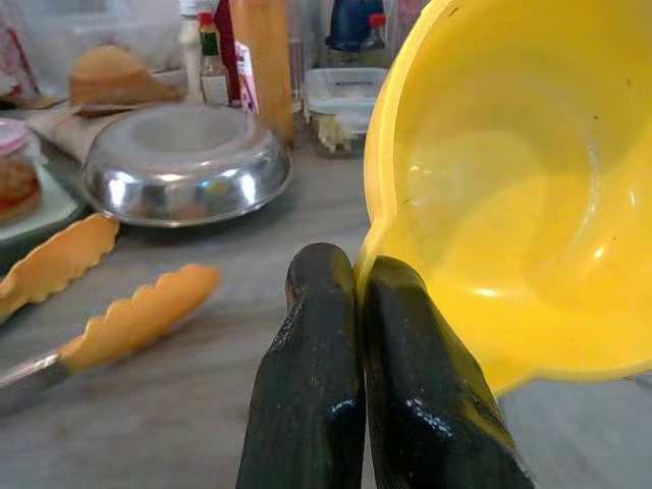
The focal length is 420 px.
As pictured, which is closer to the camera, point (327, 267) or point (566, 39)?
point (327, 267)

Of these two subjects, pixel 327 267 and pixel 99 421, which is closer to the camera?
pixel 327 267

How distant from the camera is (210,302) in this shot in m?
0.27

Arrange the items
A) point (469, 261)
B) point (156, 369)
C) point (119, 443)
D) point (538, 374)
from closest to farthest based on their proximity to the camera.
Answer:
point (538, 374) → point (469, 261) → point (119, 443) → point (156, 369)

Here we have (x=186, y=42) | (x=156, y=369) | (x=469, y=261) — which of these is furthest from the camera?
(x=186, y=42)

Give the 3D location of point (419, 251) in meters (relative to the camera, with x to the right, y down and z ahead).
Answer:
(0.032, 0.003, 0.142)

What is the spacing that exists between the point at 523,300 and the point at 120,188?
0.29 metres

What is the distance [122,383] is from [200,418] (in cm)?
4.9

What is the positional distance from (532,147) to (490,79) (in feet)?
0.10

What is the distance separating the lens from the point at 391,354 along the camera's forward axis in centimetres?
6.4

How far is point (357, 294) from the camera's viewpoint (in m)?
0.09

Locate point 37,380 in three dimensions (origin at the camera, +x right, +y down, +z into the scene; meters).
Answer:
(-0.144, 0.069, 0.203)

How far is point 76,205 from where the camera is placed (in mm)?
329

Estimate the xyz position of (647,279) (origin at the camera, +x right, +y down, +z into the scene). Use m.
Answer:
(0.104, 0.012, 0.132)

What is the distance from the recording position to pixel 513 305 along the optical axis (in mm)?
143

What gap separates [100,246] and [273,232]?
0.414 feet

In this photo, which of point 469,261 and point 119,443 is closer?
point 469,261

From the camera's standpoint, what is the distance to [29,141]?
0.31m

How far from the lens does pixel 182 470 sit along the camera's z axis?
18.0cm

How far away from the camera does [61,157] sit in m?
0.45

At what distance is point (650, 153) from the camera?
0.14 m

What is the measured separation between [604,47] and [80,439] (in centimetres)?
26.4

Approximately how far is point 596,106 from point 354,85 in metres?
0.36
